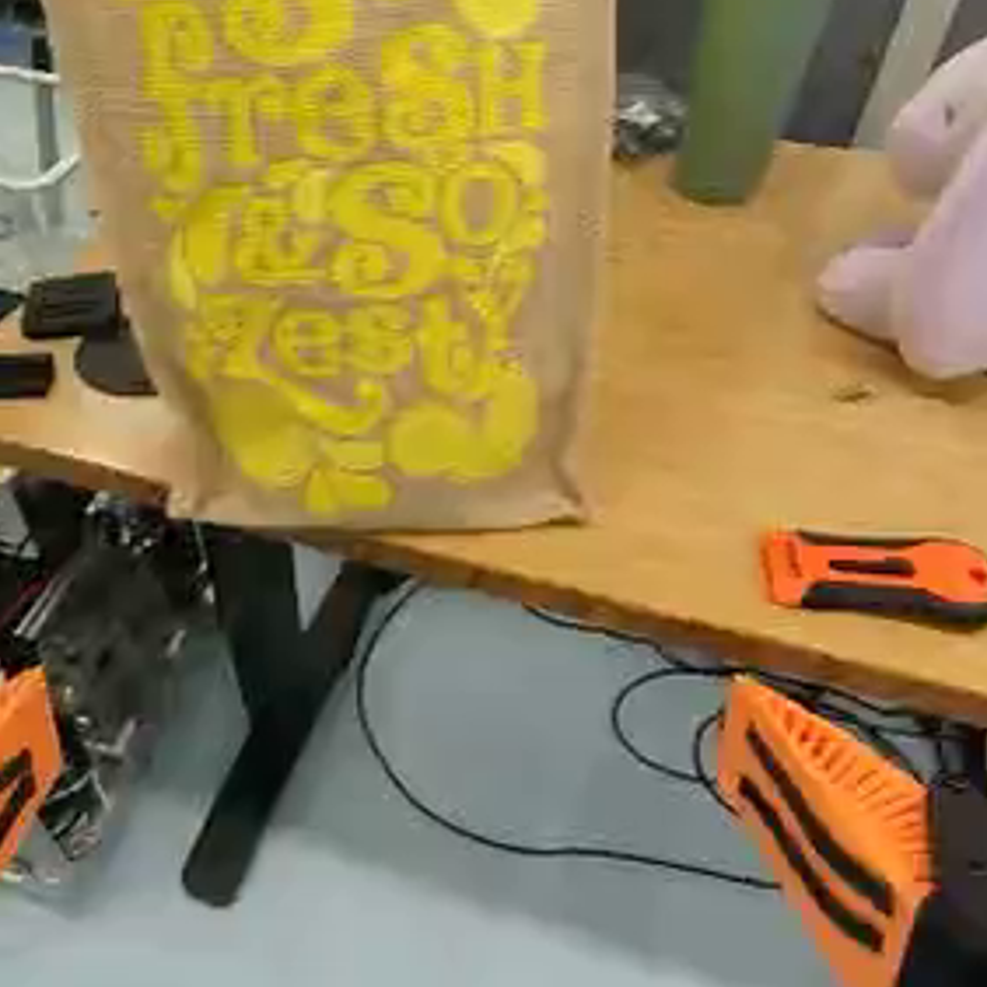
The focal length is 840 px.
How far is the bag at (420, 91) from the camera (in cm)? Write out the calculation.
True size ≈ 21.2 cm
Edge pixels: (71, 91), (614, 91)
Apparent size = 614 - 71 = 543 px
Distance from the camera = focal length × true size / apparent size = 840 × 21.2 / 543 = 32.8 cm
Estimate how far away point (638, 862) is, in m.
1.016
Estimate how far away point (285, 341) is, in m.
0.365
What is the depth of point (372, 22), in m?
0.297
